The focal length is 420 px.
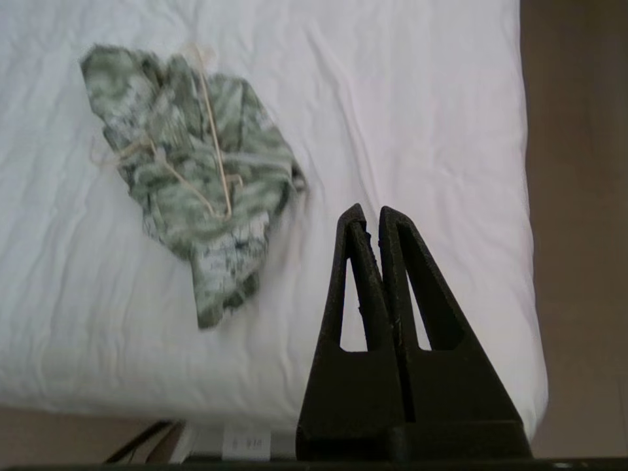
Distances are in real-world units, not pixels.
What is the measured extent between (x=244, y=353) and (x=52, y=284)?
34.2 centimetres

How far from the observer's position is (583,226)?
1113mm

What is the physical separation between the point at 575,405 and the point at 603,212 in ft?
1.722

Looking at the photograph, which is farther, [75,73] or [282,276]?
[75,73]

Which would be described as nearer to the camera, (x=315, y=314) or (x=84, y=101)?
(x=315, y=314)

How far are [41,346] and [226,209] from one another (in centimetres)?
35.3

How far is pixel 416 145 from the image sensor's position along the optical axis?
62.1 cm

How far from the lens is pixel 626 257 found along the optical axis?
106.3 cm

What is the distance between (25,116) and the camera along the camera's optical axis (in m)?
0.815

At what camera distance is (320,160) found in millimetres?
648

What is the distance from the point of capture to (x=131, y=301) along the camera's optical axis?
64.6 cm

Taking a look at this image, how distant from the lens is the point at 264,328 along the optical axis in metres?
0.586

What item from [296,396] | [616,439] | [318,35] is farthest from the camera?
[616,439]

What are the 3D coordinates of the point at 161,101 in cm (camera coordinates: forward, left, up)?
(70.6, 24.7, 21.8)

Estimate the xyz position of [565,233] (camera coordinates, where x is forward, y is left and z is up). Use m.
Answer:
(1.117, -0.699, 0.005)

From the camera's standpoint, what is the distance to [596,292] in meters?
1.052

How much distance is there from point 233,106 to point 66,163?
0.314 meters

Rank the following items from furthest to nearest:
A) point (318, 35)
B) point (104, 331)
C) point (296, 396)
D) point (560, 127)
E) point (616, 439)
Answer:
1. point (560, 127)
2. point (616, 439)
3. point (318, 35)
4. point (104, 331)
5. point (296, 396)

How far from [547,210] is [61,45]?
1232 millimetres

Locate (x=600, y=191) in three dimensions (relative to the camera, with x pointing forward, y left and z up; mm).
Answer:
(1133, -813, 126)

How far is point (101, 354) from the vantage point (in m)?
0.634

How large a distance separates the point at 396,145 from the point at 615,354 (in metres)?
0.852

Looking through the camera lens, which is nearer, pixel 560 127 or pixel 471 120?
pixel 471 120
